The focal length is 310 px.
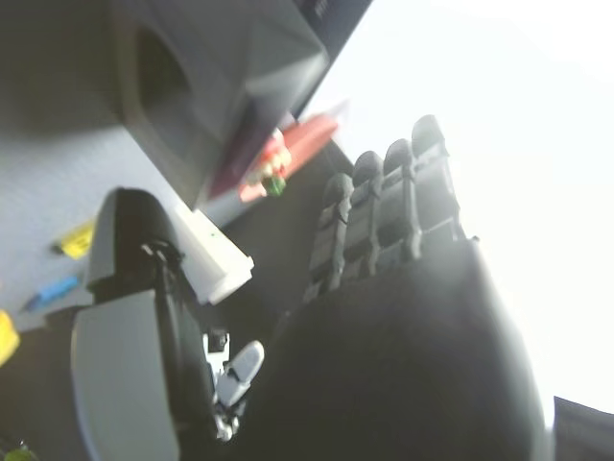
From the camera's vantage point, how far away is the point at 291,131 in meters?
0.432
